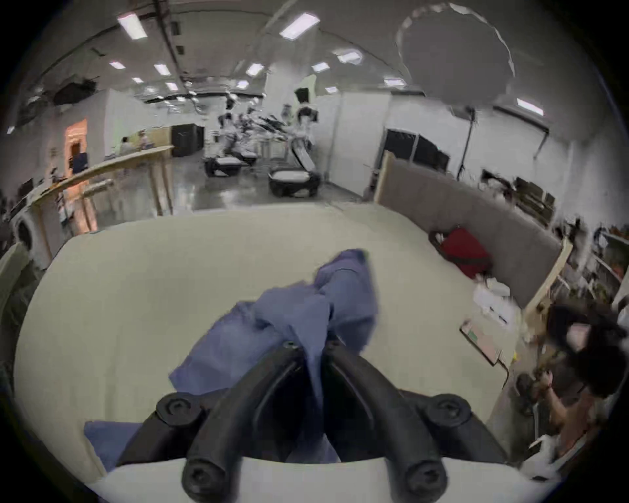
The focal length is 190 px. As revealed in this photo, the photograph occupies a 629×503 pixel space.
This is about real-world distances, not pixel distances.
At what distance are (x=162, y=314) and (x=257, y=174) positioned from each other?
11.621ft

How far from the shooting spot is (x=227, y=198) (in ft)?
7.073

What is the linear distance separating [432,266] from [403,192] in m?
0.558

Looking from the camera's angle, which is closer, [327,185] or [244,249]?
[244,249]

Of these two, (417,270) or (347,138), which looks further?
(347,138)

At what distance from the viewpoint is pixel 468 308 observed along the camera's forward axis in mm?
456

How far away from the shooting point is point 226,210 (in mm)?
799

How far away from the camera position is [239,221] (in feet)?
2.367

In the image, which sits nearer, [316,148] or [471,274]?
[471,274]

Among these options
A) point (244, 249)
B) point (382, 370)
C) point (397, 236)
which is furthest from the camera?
point (397, 236)

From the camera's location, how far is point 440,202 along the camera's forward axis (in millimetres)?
794

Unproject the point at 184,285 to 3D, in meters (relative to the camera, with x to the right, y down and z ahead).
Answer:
(-0.330, 0.083, 0.393)

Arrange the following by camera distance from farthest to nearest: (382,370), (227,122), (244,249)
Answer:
(227,122) > (244,249) > (382,370)

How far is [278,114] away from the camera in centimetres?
437.9

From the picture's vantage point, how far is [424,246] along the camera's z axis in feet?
2.509

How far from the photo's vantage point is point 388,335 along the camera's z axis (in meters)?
0.368

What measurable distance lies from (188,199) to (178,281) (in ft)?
7.481

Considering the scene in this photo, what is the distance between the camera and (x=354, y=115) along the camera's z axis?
2.422 metres

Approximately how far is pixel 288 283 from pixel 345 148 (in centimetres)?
298.7

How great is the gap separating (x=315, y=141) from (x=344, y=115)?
85.8 cm

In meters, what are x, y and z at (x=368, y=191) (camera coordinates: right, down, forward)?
(0.816, -0.918, 2.651)

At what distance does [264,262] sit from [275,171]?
2156 millimetres

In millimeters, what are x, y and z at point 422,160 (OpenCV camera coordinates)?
(2422, -2073, 3429)
